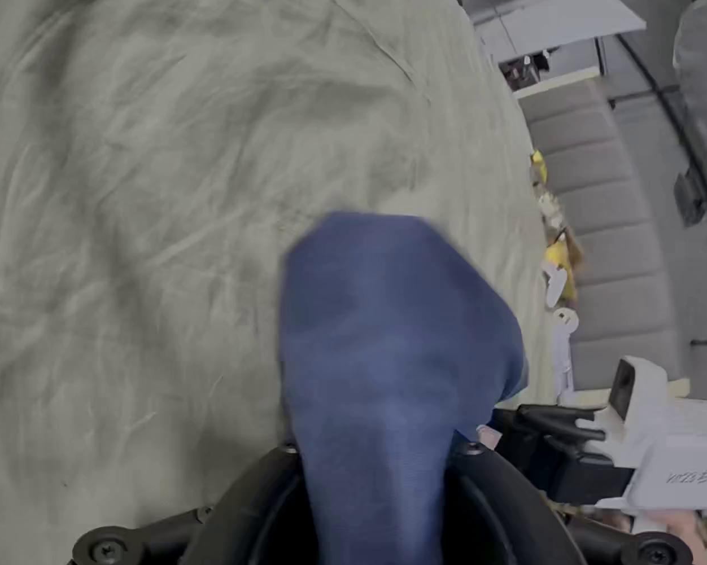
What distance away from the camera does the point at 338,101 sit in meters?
0.164

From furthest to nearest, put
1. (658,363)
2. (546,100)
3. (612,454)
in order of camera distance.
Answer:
(546,100)
(658,363)
(612,454)

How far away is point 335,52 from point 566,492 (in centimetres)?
28.9

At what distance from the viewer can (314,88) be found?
0.490 feet

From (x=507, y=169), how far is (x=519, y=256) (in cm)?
17.2

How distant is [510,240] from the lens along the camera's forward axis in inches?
16.12

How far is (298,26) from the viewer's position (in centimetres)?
13.6

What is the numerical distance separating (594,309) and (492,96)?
0.647 metres

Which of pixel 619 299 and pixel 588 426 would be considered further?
pixel 619 299

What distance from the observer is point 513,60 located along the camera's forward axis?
82.12 inches

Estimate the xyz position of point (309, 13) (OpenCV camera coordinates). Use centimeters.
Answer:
(-3.0, -15.4, 14.3)

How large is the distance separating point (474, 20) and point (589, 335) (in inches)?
140.04

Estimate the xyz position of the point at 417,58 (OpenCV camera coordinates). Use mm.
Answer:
(56, -218, 259)

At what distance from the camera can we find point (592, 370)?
2.352ft

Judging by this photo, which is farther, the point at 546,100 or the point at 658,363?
the point at 546,100

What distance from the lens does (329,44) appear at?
15.6 cm

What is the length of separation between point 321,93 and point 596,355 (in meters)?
0.950

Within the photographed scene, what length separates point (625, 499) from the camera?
0.365ft

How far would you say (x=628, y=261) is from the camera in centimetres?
69.2

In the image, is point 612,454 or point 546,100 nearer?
point 612,454

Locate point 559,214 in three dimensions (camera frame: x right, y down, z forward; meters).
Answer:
(0.567, -0.194, 0.756)

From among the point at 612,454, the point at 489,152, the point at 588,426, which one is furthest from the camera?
the point at 489,152

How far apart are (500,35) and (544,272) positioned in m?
2.970
